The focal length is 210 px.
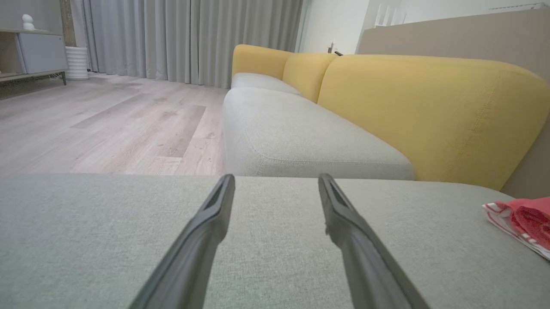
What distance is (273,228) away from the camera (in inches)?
9.31

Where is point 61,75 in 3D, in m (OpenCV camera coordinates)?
(-2.330, -0.966, 2.171)

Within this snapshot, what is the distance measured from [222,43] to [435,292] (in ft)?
11.812

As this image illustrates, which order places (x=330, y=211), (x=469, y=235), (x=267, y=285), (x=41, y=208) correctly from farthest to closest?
(x=469, y=235), (x=41, y=208), (x=267, y=285), (x=330, y=211)

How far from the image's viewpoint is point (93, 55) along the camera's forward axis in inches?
111.37

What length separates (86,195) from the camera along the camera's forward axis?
25.3 centimetres

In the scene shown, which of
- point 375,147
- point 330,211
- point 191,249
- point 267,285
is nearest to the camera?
point 191,249

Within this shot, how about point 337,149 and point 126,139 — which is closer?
point 337,149

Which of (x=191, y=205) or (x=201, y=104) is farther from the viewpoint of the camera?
(x=201, y=104)

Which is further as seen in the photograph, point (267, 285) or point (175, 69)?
point (175, 69)

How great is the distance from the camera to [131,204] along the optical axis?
0.808 feet

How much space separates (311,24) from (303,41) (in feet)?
0.920

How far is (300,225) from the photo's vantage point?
9.77 inches

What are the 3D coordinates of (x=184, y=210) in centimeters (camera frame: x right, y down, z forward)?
(-10.7, 5.6, 24.8)

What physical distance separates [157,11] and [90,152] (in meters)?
2.769

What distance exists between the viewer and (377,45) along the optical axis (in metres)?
1.443

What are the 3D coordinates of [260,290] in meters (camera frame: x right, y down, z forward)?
(-0.011, 0.104, 0.170)

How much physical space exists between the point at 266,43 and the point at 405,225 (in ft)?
11.544

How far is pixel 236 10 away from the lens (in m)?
2.945

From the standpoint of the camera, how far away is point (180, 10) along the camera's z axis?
2.815 m

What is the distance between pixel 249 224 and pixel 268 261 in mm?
53

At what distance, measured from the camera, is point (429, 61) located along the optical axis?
74.7 centimetres

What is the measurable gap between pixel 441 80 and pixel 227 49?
123.72 inches
